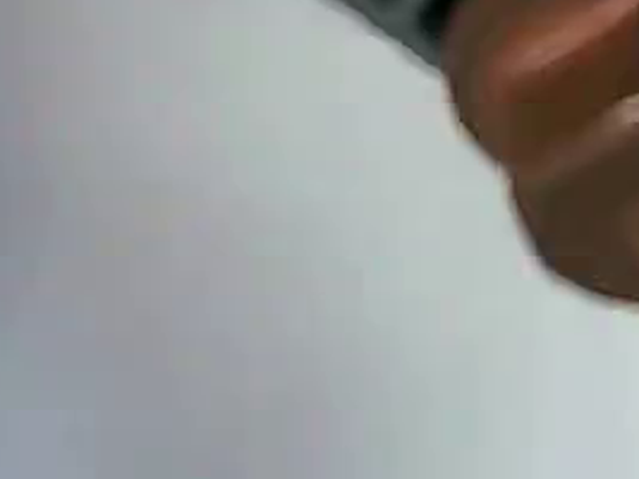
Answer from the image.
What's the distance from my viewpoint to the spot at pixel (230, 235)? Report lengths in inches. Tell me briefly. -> The camera sees the spot at pixel (230, 235) at a depth of 13.3 in.
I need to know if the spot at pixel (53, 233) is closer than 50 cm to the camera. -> yes
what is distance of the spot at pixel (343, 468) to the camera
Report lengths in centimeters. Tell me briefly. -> From the viewpoint of this photo, the spot at pixel (343, 468) is 31.0 cm away.
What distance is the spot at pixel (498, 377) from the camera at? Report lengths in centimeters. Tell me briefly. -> Along the camera's viewing axis, the spot at pixel (498, 377) is 31.2 cm out.
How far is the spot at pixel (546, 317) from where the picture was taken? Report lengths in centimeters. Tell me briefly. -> The z-distance from the camera to the spot at pixel (546, 317) is 31.6 cm.
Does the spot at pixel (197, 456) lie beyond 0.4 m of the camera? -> no
